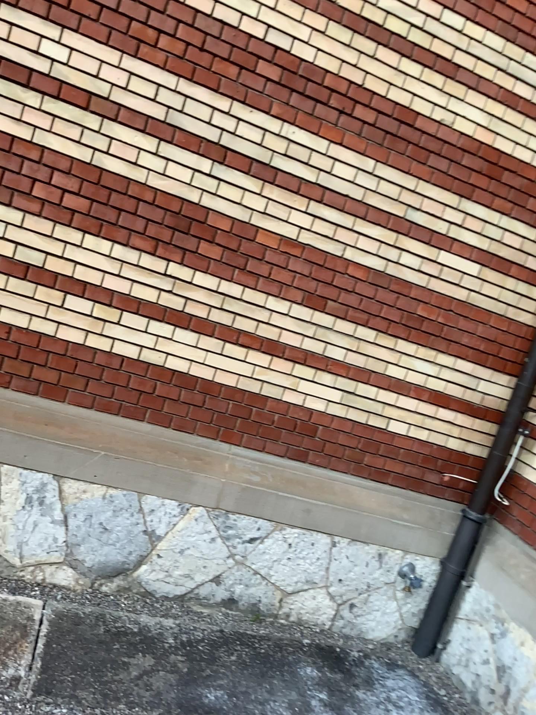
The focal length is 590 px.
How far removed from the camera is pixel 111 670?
2.36 m

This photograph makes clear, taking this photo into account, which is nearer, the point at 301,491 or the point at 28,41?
the point at 28,41

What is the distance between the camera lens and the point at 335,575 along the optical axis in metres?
3.17

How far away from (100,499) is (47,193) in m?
1.42

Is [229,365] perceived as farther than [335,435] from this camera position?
No

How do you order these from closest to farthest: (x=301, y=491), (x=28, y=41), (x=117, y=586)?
(x=28, y=41) → (x=117, y=586) → (x=301, y=491)

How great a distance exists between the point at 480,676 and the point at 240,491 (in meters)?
1.47

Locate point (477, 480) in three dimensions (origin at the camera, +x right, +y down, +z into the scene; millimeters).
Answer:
(1147, 712, 3213)

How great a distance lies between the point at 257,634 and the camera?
2.91m

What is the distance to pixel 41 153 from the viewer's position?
2.55 m

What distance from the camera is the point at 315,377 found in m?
3.04

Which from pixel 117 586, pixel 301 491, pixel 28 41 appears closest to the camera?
pixel 28 41

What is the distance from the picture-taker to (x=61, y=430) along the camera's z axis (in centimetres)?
272

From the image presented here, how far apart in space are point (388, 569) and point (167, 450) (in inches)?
55.6

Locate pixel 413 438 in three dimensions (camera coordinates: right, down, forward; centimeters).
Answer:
(80, 49, 324)

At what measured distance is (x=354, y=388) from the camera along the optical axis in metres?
3.11

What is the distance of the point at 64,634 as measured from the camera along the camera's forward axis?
2.47 metres

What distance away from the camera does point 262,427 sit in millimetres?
3021

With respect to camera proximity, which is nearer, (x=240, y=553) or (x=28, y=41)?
(x=28, y=41)

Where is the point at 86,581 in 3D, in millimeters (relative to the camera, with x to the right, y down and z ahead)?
(-864, 1106, 2818)

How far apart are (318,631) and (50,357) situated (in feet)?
6.46

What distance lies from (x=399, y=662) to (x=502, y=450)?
1234 millimetres

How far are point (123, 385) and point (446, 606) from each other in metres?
2.09
